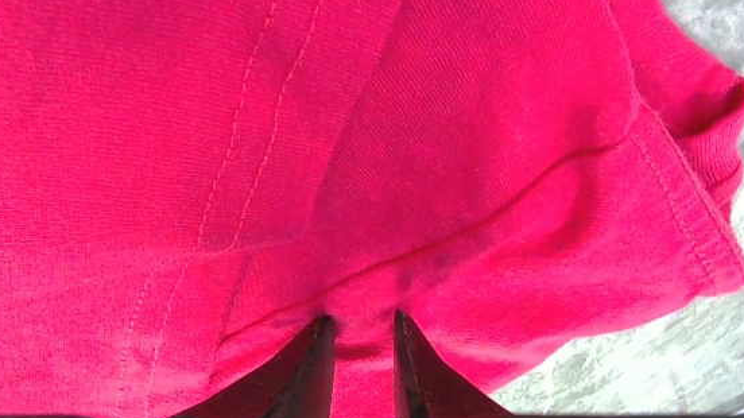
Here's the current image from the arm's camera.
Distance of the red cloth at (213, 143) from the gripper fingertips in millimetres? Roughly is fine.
69 mm

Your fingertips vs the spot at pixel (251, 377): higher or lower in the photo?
higher

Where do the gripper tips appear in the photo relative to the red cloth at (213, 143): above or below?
below

